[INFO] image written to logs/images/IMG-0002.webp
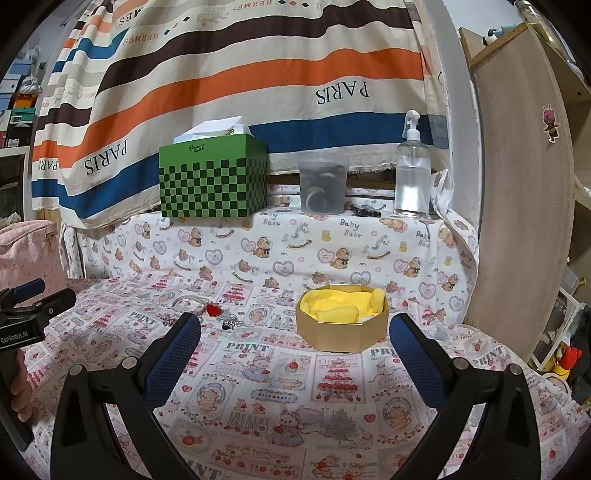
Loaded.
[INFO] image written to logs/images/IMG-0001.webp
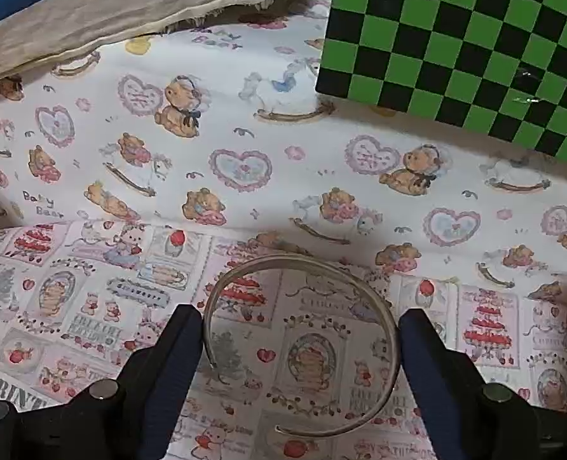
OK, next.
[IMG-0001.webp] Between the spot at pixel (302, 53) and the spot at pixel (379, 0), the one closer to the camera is the spot at pixel (379, 0).
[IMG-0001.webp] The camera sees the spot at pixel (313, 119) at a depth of 7.6 inches.
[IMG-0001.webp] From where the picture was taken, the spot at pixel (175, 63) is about 7.3 inches away.
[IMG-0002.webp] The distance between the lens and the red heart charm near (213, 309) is 13.0 inches.
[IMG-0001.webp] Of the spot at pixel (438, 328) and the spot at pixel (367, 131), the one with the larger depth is the spot at pixel (438, 328).
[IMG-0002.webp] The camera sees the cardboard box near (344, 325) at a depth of 9.4 inches.
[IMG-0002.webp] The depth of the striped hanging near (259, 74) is 14.1 inches.
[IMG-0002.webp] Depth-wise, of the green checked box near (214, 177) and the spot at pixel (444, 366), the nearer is the spot at pixel (444, 366).
